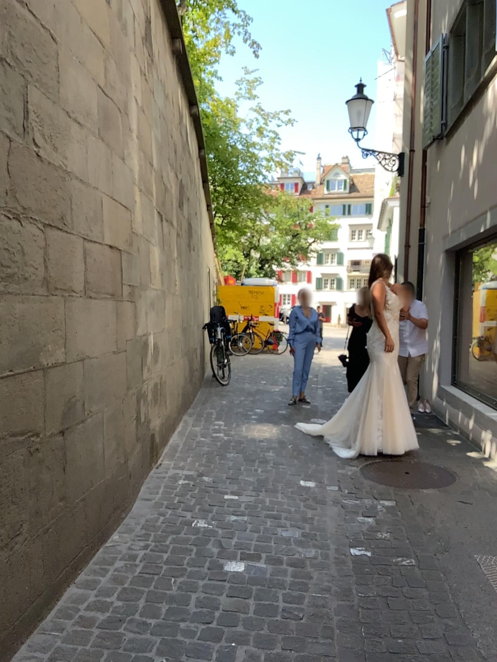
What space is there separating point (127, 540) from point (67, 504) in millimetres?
587

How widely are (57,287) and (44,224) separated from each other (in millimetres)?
276

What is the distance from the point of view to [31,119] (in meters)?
2.24

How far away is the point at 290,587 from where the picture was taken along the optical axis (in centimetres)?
259

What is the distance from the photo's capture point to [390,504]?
3668 mm

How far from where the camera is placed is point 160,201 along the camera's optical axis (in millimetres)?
4727

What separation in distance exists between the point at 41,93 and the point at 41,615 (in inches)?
84.5

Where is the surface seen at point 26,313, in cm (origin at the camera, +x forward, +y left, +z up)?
(216, 87, 6)

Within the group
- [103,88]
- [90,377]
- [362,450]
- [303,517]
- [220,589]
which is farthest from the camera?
[362,450]

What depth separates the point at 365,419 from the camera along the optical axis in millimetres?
4887

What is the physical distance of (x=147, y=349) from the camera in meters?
4.06

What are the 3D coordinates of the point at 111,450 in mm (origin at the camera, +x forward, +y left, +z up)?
(3131, 778, -681)

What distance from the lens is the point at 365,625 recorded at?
2.31m

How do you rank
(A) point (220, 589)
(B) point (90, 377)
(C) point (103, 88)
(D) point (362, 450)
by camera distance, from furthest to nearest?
(D) point (362, 450)
(C) point (103, 88)
(B) point (90, 377)
(A) point (220, 589)

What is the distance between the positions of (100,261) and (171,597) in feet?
5.61

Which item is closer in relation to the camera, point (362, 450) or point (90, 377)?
point (90, 377)

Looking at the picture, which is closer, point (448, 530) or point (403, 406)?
point (448, 530)

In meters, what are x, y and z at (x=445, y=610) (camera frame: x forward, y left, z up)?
(2.39, -0.84, -1.21)

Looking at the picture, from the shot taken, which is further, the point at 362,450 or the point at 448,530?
the point at 362,450

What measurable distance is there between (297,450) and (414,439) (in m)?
1.02

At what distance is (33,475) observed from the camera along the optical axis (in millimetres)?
2207

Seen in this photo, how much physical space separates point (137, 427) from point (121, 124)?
196 centimetres

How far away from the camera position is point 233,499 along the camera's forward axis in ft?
11.9
